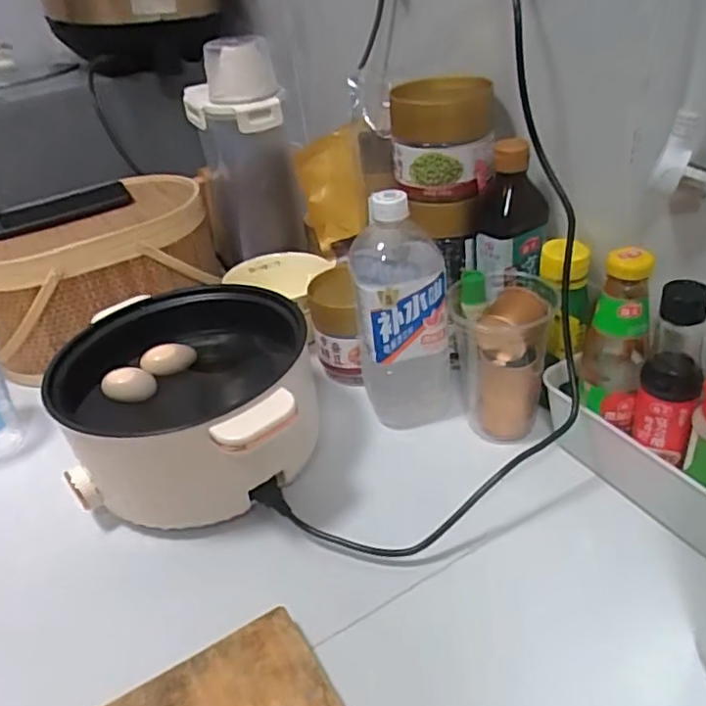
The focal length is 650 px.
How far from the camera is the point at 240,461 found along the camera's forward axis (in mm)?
506

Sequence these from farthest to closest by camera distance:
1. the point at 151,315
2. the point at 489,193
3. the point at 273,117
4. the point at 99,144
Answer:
the point at 99,144, the point at 273,117, the point at 151,315, the point at 489,193

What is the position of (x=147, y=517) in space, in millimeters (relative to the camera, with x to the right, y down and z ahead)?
(-172, 138, 545)

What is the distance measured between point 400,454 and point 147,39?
0.72 m

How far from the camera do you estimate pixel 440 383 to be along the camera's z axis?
65.5 cm

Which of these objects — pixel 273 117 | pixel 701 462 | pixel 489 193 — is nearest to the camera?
pixel 701 462

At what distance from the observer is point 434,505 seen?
0.53 meters

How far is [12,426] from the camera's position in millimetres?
684

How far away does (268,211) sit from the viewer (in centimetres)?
77.4

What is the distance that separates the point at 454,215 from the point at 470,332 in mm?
123

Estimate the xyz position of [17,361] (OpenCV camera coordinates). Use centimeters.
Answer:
(-38.4, 1.0, 74.3)

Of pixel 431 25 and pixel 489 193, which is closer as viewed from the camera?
pixel 489 193

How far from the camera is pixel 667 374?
18.63 inches

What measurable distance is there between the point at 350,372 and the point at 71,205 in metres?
0.43

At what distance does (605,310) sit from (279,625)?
1.096 feet

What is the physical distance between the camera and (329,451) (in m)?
0.61

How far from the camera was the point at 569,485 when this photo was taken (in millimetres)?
545

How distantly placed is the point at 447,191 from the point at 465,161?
0.03 m

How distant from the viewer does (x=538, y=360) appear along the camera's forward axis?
0.56m

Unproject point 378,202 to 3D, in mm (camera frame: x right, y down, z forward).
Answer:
(21, -125, 534)

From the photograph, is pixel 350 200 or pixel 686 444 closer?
pixel 686 444

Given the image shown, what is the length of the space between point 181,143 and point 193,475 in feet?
2.40

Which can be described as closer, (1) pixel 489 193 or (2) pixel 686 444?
(2) pixel 686 444
